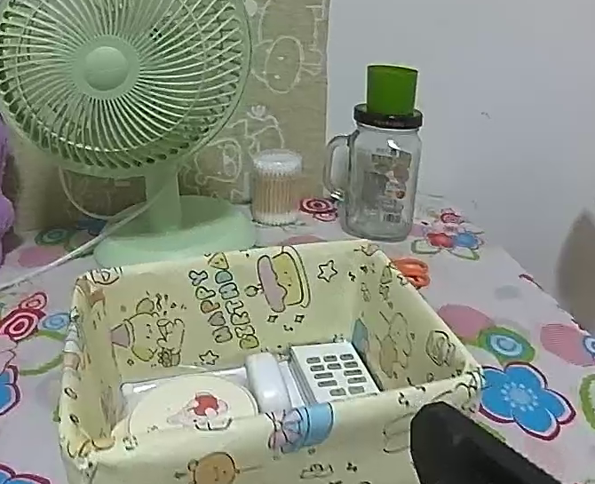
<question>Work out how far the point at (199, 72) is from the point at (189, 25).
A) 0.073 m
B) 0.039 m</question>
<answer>B</answer>
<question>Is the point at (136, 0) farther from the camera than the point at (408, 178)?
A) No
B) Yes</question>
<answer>A</answer>
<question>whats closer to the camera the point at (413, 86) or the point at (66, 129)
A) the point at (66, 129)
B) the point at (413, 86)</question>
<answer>A</answer>
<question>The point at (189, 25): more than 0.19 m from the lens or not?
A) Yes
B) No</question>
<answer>A</answer>
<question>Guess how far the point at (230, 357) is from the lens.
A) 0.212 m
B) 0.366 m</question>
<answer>B</answer>
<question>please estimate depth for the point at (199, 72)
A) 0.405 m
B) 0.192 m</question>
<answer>A</answer>
